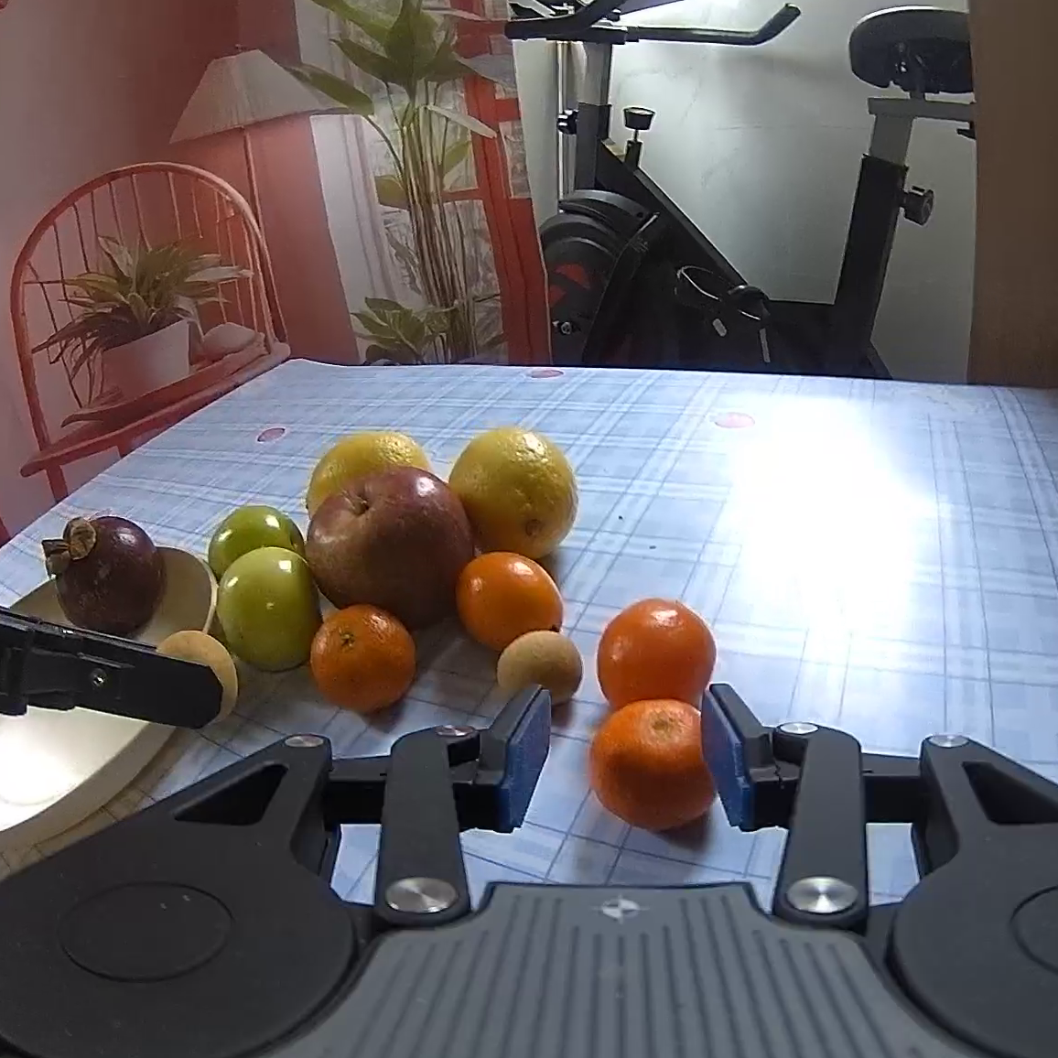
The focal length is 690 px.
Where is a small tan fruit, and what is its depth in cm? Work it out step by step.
Location: (545, 660)
Edges: (500, 655), (582, 675)
Span in pixels = √((582 - 500)² + (675 - 655)²) = 84 px
Physical span ≈ 2.7 cm
Depth = focal length × physical span / span in pixels = 690 × 2.7 / 84 = 22.2 cm
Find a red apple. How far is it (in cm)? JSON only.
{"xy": [388, 540], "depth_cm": 23.8}
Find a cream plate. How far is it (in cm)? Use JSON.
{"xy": [53, 767], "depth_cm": 20.4}
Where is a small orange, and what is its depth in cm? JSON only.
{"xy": [362, 652], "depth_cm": 21.9}
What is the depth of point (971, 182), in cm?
90.9
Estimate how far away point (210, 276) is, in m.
0.810
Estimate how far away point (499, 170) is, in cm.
106.1
